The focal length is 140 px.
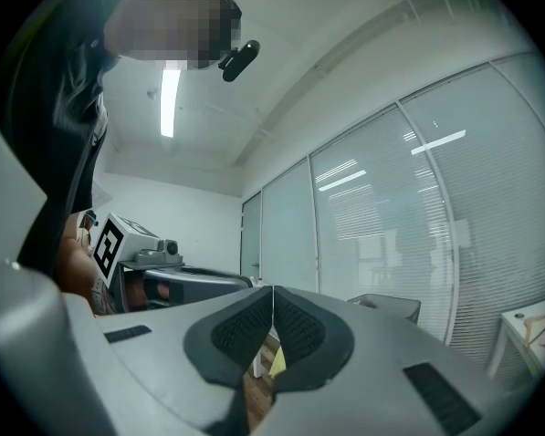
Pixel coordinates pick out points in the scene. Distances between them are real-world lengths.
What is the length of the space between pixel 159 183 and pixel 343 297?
3536mm

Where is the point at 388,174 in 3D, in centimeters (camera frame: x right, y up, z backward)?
(87.6, 32.8, -84.5)

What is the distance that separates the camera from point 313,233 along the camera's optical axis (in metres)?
1.382

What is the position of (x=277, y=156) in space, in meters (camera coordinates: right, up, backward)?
(0.077, 1.033, -2.203)

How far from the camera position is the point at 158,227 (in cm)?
220.7

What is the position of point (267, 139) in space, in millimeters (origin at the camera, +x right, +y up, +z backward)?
(-89, 1575, -2538)

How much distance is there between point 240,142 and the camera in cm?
260.2

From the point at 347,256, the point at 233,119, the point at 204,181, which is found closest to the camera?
the point at 347,256

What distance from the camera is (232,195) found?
125.43 inches

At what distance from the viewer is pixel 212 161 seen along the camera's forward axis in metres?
3.087

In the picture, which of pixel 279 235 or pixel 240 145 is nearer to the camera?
pixel 279 235

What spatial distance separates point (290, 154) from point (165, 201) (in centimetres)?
253.5

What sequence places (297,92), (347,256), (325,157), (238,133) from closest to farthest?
(347,256)
(325,157)
(297,92)
(238,133)

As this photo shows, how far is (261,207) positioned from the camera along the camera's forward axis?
2386 mm

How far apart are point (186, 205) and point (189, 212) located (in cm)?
15.0

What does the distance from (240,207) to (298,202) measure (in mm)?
1899

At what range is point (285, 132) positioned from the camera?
2.094 metres

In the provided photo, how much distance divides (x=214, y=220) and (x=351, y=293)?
2.720 m

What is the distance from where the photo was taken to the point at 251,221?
271.0 cm

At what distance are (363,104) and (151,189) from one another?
11.881 feet

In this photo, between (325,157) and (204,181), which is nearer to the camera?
(325,157)

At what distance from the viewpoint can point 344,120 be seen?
1190 mm

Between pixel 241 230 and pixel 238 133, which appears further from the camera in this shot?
pixel 241 230
